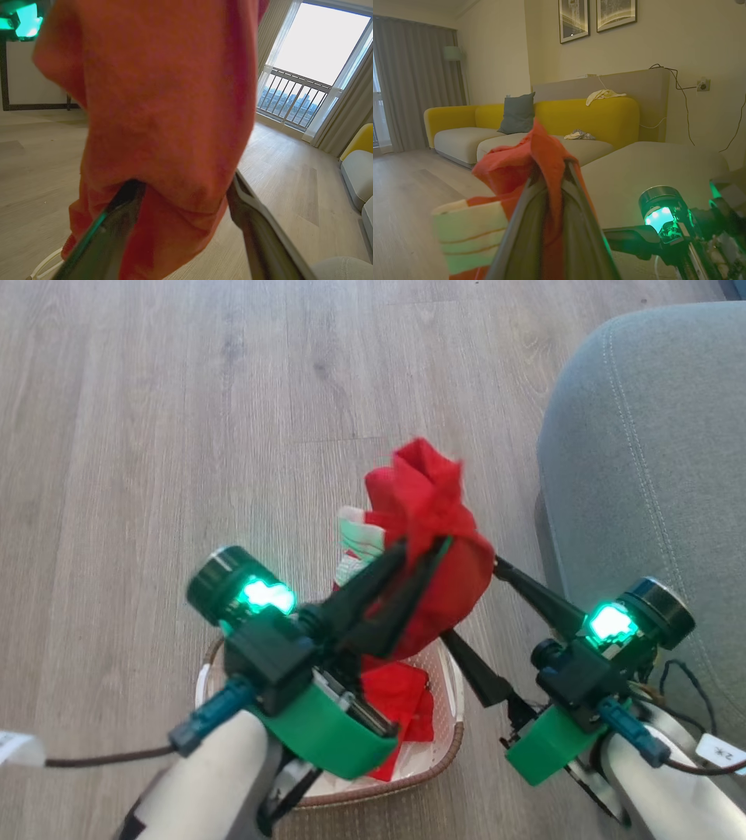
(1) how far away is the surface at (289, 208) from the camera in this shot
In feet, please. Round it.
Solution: Roughly 4 feet.
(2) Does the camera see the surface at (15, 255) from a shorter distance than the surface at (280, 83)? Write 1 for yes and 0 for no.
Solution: 1
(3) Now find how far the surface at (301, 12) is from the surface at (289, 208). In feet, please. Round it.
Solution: Best guess: 11 feet.
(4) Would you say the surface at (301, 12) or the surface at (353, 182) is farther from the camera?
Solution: The surface at (301, 12), it's more distant.
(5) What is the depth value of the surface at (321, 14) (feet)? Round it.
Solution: Its depth is about 10 feet.
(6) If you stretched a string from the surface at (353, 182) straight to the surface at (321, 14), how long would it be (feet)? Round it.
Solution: I get 9 feet.
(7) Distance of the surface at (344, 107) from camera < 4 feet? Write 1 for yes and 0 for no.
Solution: 0
